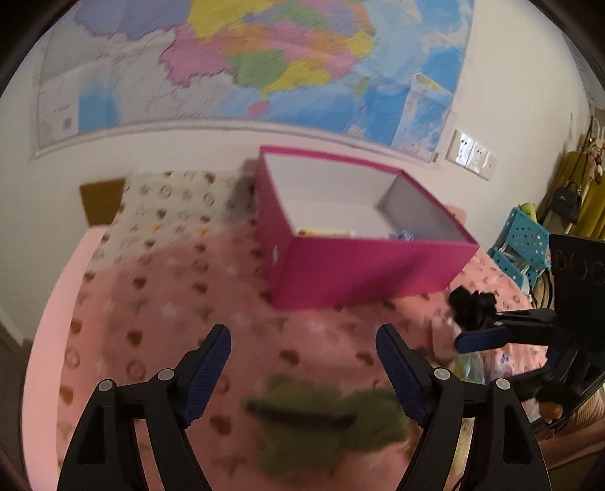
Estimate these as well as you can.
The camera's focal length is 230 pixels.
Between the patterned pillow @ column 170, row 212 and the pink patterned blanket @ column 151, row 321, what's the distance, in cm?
The Euclidean distance from the patterned pillow @ column 170, row 212 to the pink patterned blanket @ column 151, row 321 measures 20 cm.
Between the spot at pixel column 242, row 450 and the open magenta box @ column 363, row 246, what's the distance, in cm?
The Euclidean distance from the spot at pixel column 242, row 450 to the open magenta box @ column 363, row 246 measures 19 cm.
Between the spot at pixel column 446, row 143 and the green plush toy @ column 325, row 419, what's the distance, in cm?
The Euclidean distance from the spot at pixel column 446, row 143 to the green plush toy @ column 325, row 419 measures 57 cm.
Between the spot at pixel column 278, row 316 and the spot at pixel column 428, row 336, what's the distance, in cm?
The Euclidean distance from the spot at pixel column 278, row 316 to the spot at pixel column 428, row 336 measures 19 cm.
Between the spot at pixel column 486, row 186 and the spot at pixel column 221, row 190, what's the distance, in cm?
The Euclidean distance from the spot at pixel column 486, row 186 to the spot at pixel column 221, row 190 measures 72 cm.
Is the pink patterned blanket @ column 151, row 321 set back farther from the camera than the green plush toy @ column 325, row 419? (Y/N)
Y
